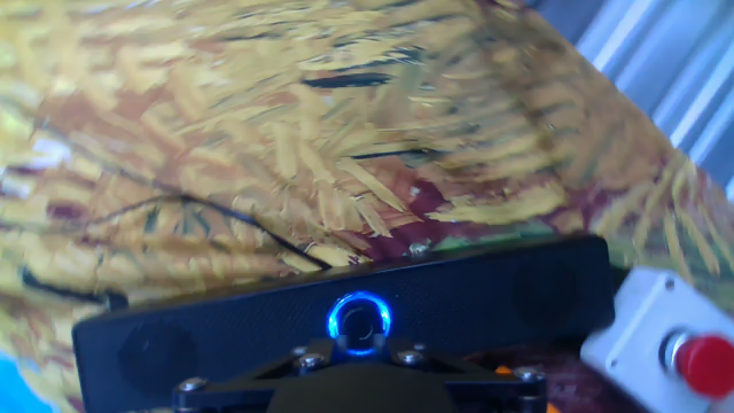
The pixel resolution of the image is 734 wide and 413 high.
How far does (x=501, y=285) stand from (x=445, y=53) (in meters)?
0.174

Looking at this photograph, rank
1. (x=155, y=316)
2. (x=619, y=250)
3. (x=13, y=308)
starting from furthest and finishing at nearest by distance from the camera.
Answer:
1. (x=619, y=250)
2. (x=13, y=308)
3. (x=155, y=316)

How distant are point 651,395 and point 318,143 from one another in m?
0.257

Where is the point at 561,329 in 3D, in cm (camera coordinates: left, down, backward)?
(-11.0, 7.4, -30.1)

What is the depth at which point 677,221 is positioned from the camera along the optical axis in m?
0.393

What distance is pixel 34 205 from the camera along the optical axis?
13.21 inches

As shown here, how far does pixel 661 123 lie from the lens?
39.4 cm

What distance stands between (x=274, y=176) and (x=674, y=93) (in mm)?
307

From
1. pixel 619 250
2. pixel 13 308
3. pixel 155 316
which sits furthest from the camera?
pixel 619 250

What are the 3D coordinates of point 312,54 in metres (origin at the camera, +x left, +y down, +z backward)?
(0.040, -0.103, -0.362)

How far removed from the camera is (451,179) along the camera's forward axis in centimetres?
37.2

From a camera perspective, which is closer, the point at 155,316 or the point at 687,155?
the point at 155,316

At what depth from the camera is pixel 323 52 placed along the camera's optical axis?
36.3 centimetres

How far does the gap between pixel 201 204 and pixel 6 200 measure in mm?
121

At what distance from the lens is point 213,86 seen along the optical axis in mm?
353

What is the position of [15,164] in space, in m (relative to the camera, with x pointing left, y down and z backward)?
(0.229, -0.024, -0.335)

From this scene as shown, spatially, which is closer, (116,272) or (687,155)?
(116,272)

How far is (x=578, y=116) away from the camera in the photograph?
38.5 cm

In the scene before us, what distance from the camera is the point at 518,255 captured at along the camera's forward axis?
0.297 metres

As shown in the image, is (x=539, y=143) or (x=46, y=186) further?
(x=539, y=143)

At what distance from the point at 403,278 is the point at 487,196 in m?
0.119

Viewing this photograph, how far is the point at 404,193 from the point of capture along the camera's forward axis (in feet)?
1.205

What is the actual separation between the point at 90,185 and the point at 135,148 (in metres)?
0.037
